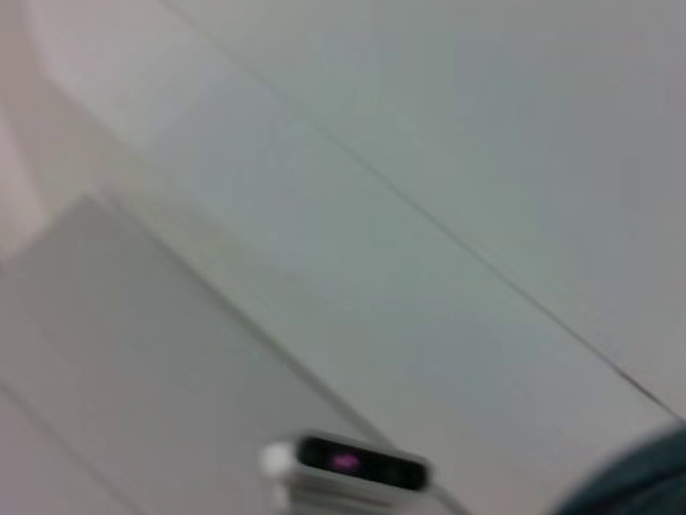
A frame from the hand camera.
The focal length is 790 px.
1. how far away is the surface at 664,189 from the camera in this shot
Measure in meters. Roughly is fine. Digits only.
0.53
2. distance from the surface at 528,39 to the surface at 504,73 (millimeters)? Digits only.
39
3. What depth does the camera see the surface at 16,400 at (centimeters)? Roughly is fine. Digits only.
151
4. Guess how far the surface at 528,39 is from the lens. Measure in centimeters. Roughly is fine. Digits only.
52
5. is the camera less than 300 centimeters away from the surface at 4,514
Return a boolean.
True
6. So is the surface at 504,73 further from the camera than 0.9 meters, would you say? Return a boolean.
False
